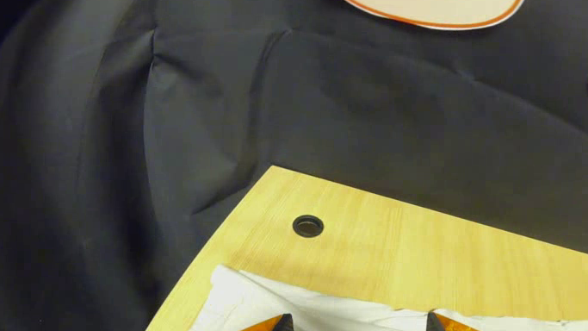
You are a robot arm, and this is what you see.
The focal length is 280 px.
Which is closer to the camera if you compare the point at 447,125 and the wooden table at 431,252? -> The point at 447,125
